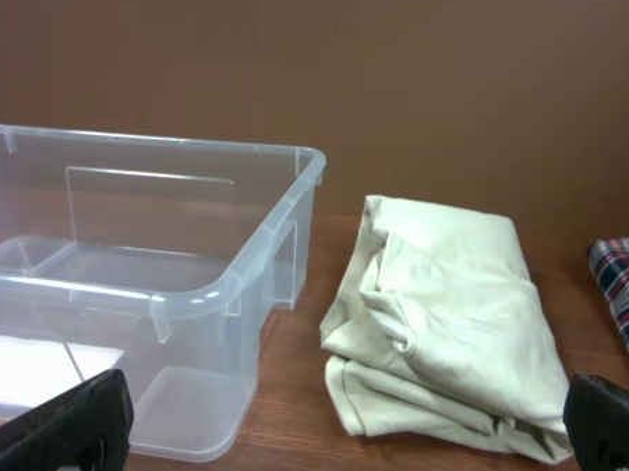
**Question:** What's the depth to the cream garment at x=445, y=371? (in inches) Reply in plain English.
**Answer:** The cream garment at x=445, y=371 lies at roughly 11.0 in from the camera.

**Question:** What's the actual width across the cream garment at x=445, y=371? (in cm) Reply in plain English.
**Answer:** Width-wise, the cream garment at x=445, y=371 comes in at 17.6 cm.

